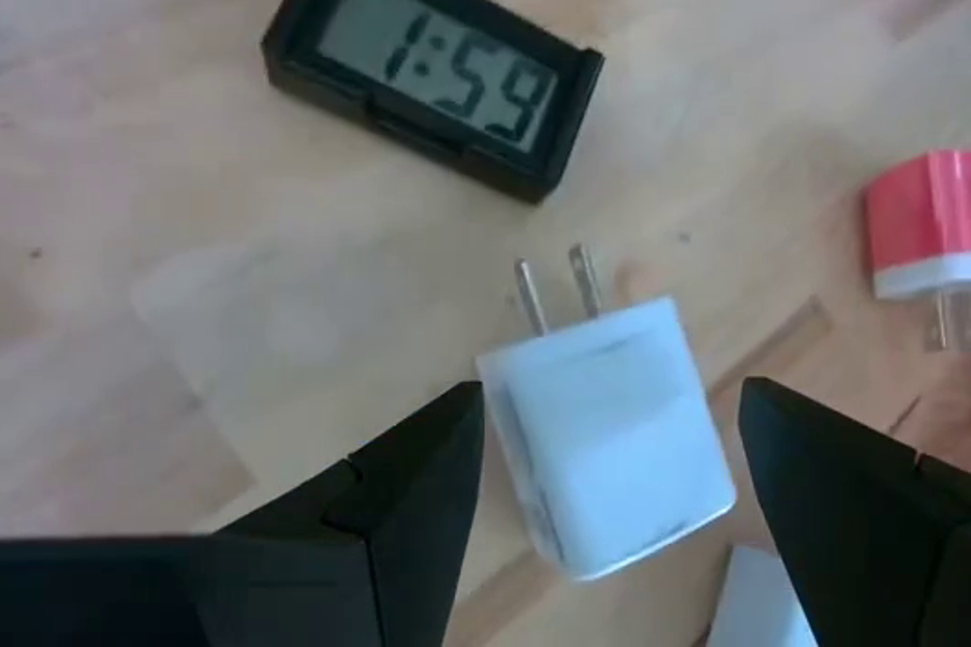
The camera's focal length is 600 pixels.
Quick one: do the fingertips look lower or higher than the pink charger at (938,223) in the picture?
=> Lower.
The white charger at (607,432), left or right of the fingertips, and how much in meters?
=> Left 0.004 m.
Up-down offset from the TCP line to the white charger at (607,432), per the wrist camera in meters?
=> Down 0.004 m.
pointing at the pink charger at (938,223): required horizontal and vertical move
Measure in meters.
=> Right 0.082 m; up 0.024 m.
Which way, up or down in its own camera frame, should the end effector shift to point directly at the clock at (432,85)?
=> Up.
